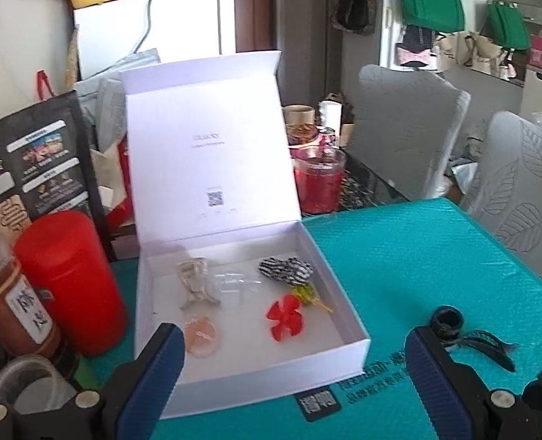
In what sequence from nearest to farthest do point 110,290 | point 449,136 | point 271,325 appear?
point 110,290 → point 271,325 → point 449,136

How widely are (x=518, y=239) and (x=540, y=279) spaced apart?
0.180 m

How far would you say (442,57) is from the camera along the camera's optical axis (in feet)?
6.082

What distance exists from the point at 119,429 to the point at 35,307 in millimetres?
254

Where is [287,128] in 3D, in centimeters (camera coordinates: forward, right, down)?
(69.3, 3.2, -18.7)

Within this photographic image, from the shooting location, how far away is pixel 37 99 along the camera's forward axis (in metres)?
0.707

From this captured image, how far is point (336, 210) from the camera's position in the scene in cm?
61.5

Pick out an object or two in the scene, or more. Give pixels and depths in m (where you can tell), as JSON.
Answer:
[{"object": "red canister", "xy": [73, 282], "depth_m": 0.300}, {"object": "red-filled glass jar", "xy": [320, 187]}, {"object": "red flower clip", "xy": [285, 316], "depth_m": 0.366}, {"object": "white box", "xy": [353, 350], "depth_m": 0.303}, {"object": "pink disc", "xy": [203, 333], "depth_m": 0.367}, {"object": "black hair clip", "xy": [489, 346], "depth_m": 0.321}]

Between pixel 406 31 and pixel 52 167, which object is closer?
pixel 52 167

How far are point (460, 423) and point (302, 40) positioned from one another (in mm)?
3588

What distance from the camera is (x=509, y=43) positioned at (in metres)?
1.749

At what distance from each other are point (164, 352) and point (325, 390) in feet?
0.884

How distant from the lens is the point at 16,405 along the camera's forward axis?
0.204m

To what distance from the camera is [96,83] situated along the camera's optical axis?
591mm

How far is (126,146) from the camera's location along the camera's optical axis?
512mm

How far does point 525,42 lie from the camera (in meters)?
1.756

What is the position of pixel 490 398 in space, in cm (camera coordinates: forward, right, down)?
(6.4, 5.3, 4.3)

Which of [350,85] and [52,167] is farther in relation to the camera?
[350,85]
